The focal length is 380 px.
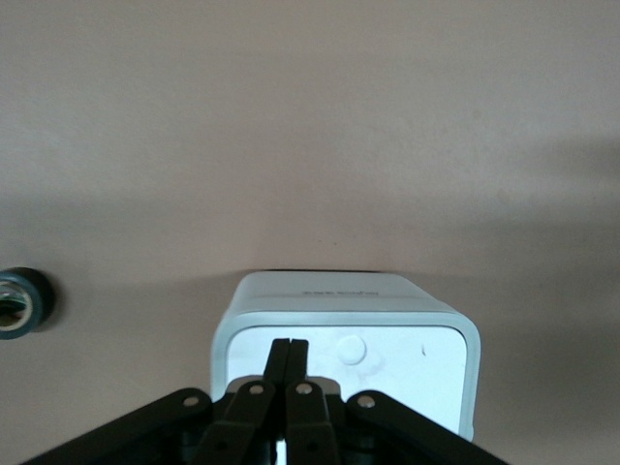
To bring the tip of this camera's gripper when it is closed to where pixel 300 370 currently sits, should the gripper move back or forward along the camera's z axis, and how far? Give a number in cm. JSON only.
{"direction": "back", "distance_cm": 3.0}

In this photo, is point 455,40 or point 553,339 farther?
point 553,339

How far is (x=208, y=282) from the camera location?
306 mm

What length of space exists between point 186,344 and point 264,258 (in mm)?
98

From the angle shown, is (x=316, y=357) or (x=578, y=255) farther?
(x=578, y=255)

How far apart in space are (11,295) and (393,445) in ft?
1.019

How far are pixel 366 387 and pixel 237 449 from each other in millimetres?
125

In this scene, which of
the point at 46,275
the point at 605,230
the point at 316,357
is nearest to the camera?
the point at 316,357

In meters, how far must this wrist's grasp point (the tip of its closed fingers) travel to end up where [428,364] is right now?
0.081

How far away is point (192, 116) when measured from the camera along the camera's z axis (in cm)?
28.5

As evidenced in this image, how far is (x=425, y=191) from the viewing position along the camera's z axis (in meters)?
0.310

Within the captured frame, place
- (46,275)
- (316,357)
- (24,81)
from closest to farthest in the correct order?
(316,357)
(24,81)
(46,275)

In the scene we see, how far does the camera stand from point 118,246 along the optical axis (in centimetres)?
29.5

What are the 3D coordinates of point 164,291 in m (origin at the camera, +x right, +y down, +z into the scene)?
(-0.121, 0.044, 0.304)

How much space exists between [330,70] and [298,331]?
8.01 inches

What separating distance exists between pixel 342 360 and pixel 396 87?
214 millimetres

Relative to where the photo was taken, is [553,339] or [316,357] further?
[553,339]

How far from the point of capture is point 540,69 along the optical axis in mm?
303

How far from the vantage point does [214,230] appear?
30.0 cm

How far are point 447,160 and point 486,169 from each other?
1.40 inches

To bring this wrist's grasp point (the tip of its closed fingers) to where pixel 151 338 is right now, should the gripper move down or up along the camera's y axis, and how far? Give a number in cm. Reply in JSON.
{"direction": "down", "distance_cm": 2.2}

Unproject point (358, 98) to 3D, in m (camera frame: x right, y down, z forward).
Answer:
(0.036, -0.109, 0.294)

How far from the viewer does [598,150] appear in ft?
1.042

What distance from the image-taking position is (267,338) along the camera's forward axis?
19.0 centimetres

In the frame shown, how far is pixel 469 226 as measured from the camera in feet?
1.041

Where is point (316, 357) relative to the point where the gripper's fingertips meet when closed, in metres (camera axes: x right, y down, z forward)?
(0.012, 0.000, 0.029)

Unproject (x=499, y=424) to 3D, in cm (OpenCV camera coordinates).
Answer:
(17.5, 17.7, 34.9)
